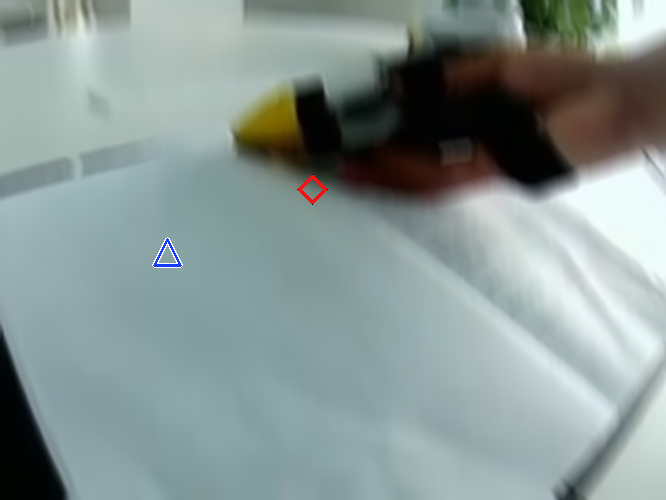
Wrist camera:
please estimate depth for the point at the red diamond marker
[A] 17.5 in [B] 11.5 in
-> [B] 11.5 in
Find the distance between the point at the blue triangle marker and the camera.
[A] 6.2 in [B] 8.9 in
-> [B] 8.9 in
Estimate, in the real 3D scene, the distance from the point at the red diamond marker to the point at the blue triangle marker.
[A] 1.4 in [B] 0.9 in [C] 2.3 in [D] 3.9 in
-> [D] 3.9 in
